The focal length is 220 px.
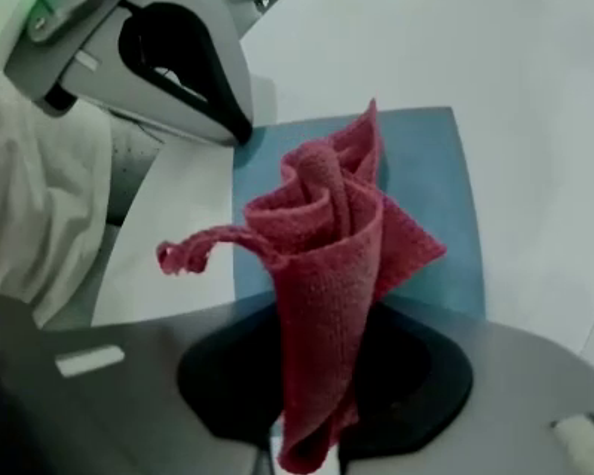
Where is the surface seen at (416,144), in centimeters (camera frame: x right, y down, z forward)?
(7.3, -5.5, 11.7)

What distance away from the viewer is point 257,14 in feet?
3.406

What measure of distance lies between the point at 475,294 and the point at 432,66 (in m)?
0.164

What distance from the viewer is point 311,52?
0.139m

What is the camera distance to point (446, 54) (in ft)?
0.369

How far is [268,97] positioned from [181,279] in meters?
0.150

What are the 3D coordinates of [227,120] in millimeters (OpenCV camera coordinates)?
(-46, -72, 130)

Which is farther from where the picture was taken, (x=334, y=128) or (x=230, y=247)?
(x=230, y=247)

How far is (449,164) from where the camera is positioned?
11.2 centimetres

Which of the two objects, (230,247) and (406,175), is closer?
(406,175)

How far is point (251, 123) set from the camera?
0.466ft

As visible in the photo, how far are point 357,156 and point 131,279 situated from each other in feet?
0.676

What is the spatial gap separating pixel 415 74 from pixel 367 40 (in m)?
0.050

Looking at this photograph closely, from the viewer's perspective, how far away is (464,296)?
0.368ft

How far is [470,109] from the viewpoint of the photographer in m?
0.112

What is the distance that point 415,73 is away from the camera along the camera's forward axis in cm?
12.0
